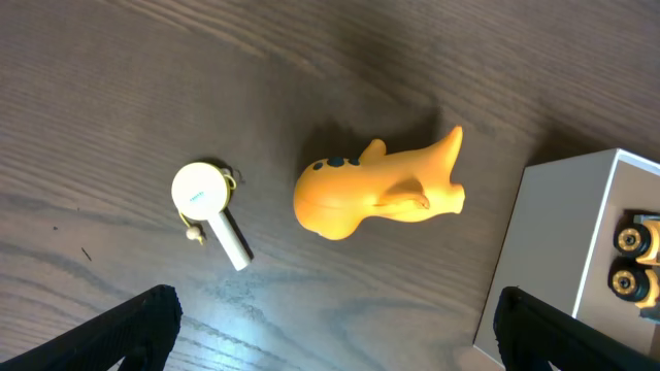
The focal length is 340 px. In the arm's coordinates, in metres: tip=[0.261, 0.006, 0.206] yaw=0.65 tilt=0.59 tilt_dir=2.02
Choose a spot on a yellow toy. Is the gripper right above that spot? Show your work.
Yellow toy: pixel (393, 186)
Where the gripper would land: (300, 249)
Error right in the image ≈ 0.067 m
Error up in the image ≈ 0.053 m
Image right, in the arm's axes = (cos(yaw), sin(yaw)) = (cos(0.65), sin(0.65)) = (0.796, 0.605)
Image up, in the arm's axes = (-sin(yaw), cos(yaw)) = (-0.605, 0.796)
Move = error right × image right + error up × image up = 0.067 × (0.796, 0.605) + 0.053 × (-0.605, 0.796) = (0.021, 0.083) m
New position = tip + move = (0.261, 0.006) + (0.021, 0.083) = (0.282, 0.089) m
Length of the move = √(0.021² + 0.083²) = 0.086 m
Lined up (within 0.02 m)? 0.086 ≥ 0.02, so no
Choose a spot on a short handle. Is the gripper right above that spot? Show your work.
Short handle: pixel (219, 222)
Where the gripper would land: (300, 249)
Error right in the image ≈ -0.072 m
Error up in the image ≈ 0.024 m
Image right, in the arm's axes = (cos(yaw), sin(yaw)) = (cos(0.65), sin(0.65)) = (0.796, 0.605)
Image up, in the arm's axes = (-sin(yaw), cos(yaw)) = (-0.605, 0.796)
Move = error right × image right + error up × image up = -0.072 × (0.796, 0.605) + 0.024 × (-0.605, 0.796) = (-0.072, -0.024) m
New position = tip + move = (0.261, 0.006) + (-0.072, -0.024) = (0.189, -0.018) m
Length of the move = √((-0.072)² + (-0.024)²) = 0.076 m
Lined up (within 0.02 m)? 0.076 ≥ 0.02, so no
